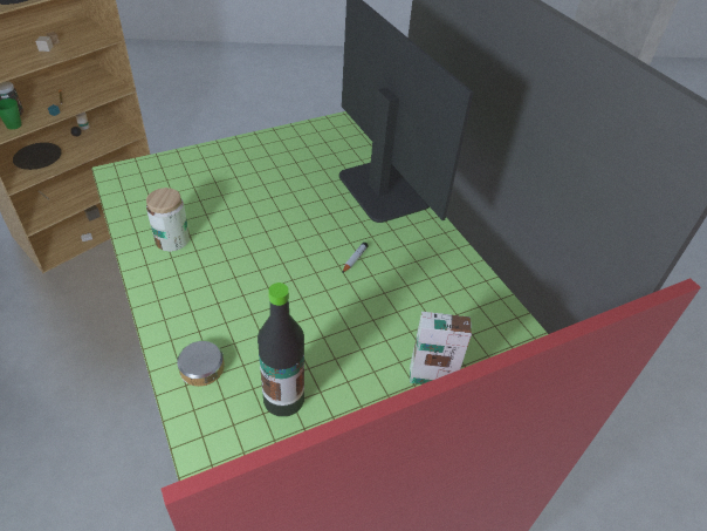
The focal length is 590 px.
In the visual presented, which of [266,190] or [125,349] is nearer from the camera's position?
[266,190]

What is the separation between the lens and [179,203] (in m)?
1.267

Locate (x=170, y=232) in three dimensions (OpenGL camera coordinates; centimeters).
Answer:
(-40.4, 7.2, -128.8)

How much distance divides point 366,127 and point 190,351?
728mm

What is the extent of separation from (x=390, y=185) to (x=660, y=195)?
635 millimetres

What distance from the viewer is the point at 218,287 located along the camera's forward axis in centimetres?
126.9

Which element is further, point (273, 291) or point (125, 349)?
point (125, 349)

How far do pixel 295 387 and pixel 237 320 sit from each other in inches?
10.23

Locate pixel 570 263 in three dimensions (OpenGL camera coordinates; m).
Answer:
(0.492, 0.005, -1.373)

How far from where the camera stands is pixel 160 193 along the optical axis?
1274 mm

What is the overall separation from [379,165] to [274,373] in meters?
0.657

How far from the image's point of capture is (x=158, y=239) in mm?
1307

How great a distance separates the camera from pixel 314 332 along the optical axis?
1.202 metres

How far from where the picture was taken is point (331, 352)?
1.171 m

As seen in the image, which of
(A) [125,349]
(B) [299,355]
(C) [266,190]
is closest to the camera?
(B) [299,355]

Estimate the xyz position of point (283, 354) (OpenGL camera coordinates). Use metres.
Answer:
(-0.111, -0.140, -0.933)

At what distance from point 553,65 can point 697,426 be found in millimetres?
1572

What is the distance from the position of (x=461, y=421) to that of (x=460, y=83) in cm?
61.3

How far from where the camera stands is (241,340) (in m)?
1.177

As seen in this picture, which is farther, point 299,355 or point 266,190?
point 266,190

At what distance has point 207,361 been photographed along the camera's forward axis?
1096mm

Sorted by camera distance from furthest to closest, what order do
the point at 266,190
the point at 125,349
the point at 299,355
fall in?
the point at 125,349 > the point at 266,190 > the point at 299,355

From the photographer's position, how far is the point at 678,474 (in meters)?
2.040
